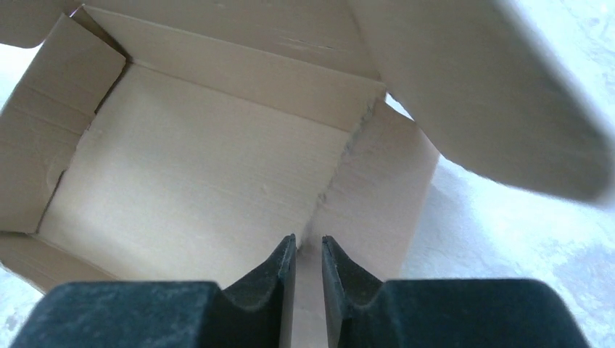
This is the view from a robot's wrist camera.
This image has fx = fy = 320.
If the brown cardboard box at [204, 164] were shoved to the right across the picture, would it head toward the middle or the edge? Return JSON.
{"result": "the middle"}
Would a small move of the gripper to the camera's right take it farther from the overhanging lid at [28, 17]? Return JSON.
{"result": "yes"}
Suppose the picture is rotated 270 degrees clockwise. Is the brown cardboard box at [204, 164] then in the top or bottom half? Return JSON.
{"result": "bottom"}
